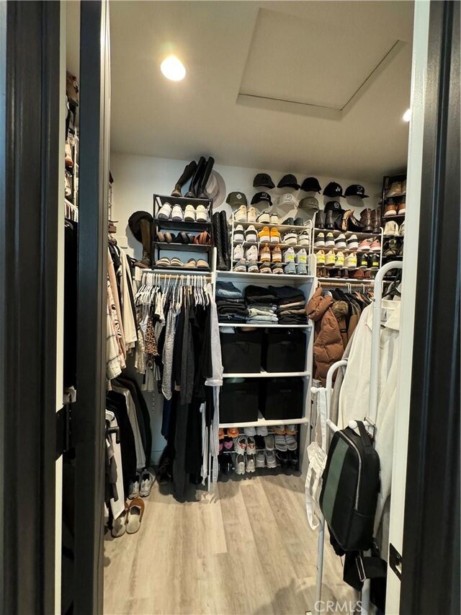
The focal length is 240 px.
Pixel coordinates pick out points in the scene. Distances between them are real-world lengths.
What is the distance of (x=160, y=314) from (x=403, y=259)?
1434mm

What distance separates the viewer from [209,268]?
1905 mm

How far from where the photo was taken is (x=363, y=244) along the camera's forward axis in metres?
2.07

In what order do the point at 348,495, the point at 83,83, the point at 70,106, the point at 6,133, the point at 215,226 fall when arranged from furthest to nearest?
the point at 215,226 → the point at 70,106 → the point at 348,495 → the point at 83,83 → the point at 6,133

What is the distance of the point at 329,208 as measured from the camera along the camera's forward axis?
6.86 feet

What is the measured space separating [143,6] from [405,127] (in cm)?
158

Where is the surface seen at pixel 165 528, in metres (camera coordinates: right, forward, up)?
(-0.40, 1.49, -1.37)

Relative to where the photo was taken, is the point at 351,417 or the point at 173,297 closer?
the point at 351,417

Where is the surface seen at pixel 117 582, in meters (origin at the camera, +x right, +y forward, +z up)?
(-0.57, 1.20, -1.37)

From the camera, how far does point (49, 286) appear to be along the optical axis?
450mm

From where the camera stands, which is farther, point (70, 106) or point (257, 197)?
point (257, 197)

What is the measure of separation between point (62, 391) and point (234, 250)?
157 centimetres

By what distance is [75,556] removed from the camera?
54cm

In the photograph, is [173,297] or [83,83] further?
[173,297]

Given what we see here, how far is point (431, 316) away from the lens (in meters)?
0.45

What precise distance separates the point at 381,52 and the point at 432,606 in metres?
1.88

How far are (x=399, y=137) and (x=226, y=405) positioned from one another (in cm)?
226

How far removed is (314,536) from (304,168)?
2.67m

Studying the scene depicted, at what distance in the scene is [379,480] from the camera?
808mm

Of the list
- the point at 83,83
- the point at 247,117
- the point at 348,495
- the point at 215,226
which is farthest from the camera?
the point at 215,226

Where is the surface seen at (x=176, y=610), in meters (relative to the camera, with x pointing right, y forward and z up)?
(-0.25, 1.11, -1.39)

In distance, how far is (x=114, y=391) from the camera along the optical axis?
156 cm

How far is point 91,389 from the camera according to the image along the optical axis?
0.55 meters
